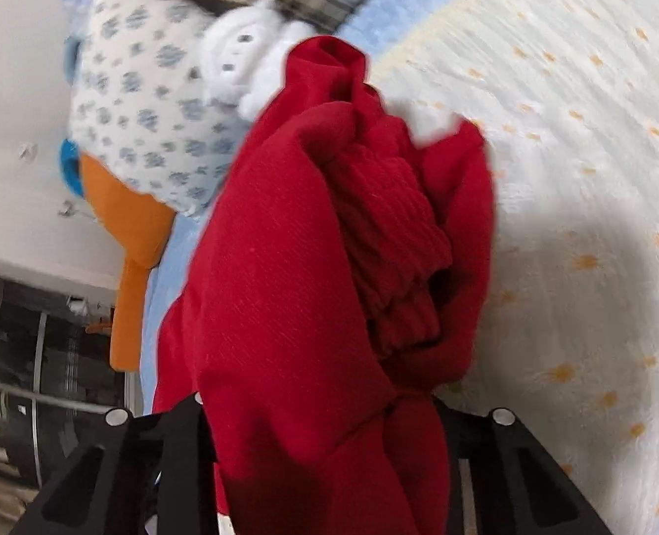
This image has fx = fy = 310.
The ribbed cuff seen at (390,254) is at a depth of 3.2 inches.
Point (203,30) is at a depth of 11.3 inches.
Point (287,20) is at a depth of 10.2 inches.
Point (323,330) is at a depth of 2.6 inches.
